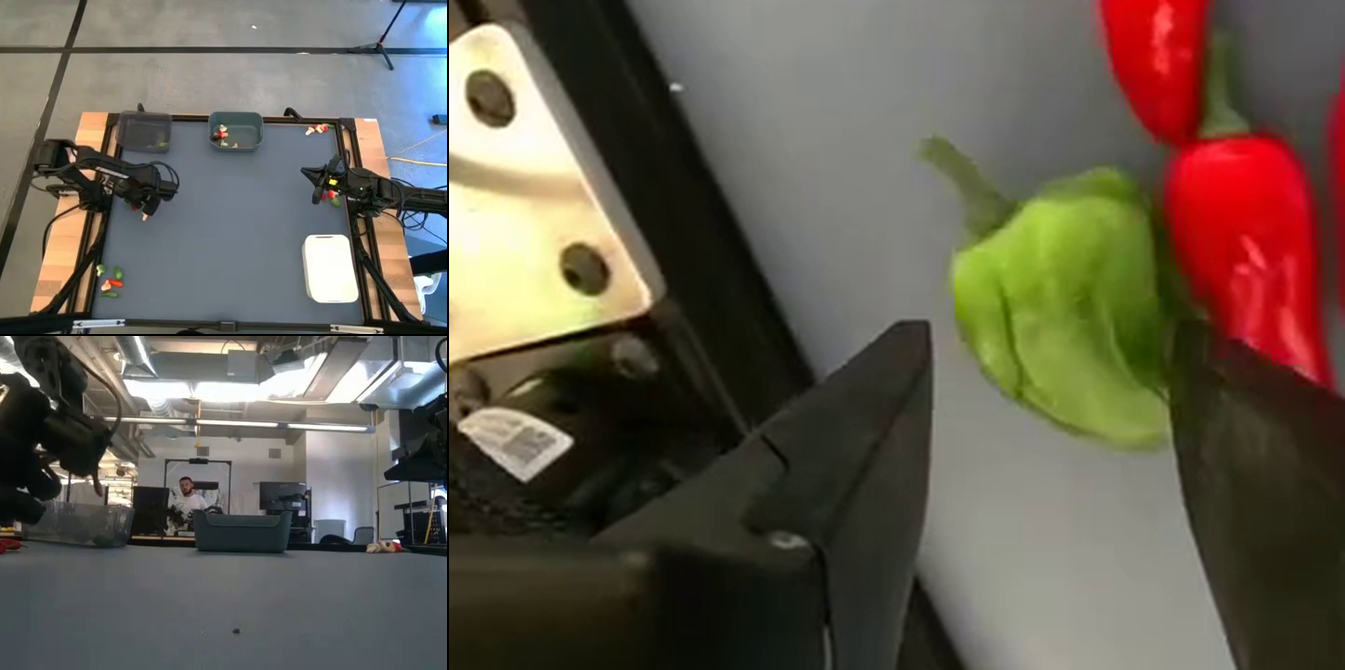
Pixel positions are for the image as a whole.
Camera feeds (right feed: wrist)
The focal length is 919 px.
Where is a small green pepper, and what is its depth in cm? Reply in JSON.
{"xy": [1072, 292], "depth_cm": 11.8}
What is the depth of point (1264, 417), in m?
0.080
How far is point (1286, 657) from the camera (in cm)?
7.7
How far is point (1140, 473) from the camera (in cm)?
15.9
